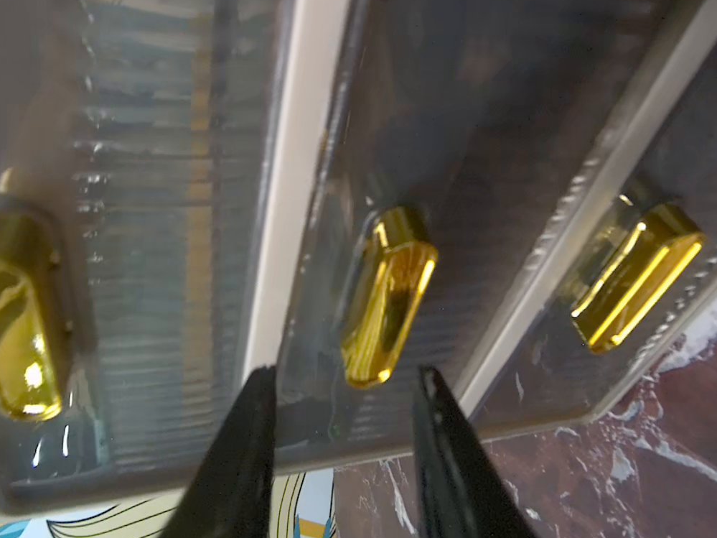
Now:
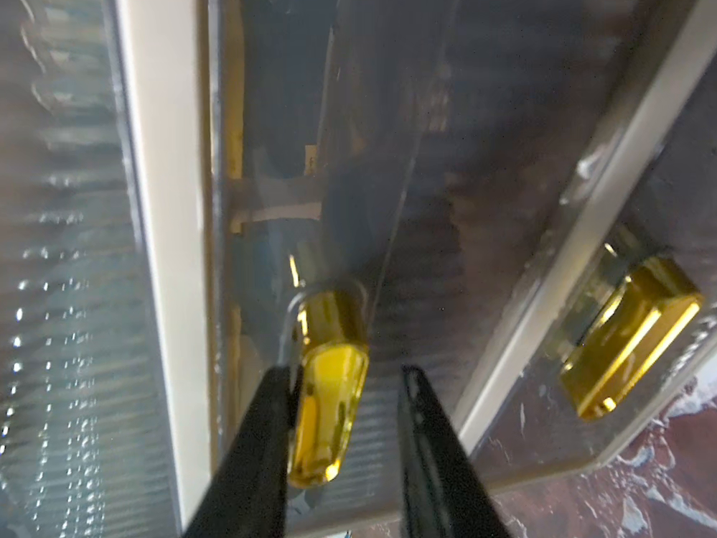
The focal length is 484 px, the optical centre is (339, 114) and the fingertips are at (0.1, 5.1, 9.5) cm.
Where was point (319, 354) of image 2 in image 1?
[393, 253]
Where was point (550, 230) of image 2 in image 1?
[580, 174]
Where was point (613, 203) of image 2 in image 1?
[634, 153]
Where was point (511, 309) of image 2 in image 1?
[540, 245]
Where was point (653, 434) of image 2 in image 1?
[643, 390]
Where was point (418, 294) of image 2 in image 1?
[471, 220]
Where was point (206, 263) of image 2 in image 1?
[315, 171]
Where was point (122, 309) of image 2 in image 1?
[231, 215]
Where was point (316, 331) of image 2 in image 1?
[392, 236]
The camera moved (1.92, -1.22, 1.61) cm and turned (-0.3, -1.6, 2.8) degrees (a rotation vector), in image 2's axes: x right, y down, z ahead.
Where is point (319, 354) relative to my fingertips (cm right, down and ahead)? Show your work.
Same point in image 1: (393, 253)
Lens distortion: small
With the camera's turn undone = (393, 253) rotated by (0.3, 1.6, -2.8) degrees = (413, 248)
Disparity in y = 248 - 354 = -106 px
Pixels from centre = 248 - 114 = 134 px
Depth = (focal length * move down - pixels from centre * move ahead) / disparity = (484 * (-1.22) - 134 * 1.61) / (-106) = (-590.48 - 215.74) / (-106) = -806.22 / (-106) = 7.6 cm
Right of the camera ~ -0.3 cm
Down from the camera ~ 3.5 cm
Offset = (right, down, depth) - fingertips = (-0.3, 3.5, 7.6) - (0.1, 5.1, 9.5) = (-0.4, -1.6, -1.9) cm
Between the fingers? no
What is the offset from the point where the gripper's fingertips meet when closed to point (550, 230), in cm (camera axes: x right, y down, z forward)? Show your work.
Same point in image 1: (580, 174)
Lens distortion: small
With the camera's turn undone = (580, 174) rotated by (0.3, 1.6, -2.8) degrees = (600, 160)
Disparity in y = 160 - 230 = -70 px
Pixels from centre = 160 - 114 = 46 px
Depth = (focal length * move down - pixels from centre * move ahead) / disparity = (484 * (-1.22) - 46 * 1.61) / (-70) = (-590.48 - 74.06) / (-70) = -664.54 / (-70) = 9.5 cm
Right of the camera ~ 4.2 cm
Down from the camera ~ 2.1 cm
Offset = (right, down, depth) - fingertips = (4.2, 2.1, 9.5) - (0.1, 5.1, 9.5) = (4.1, -3.0, 0.0) cm
Between the fingers? no
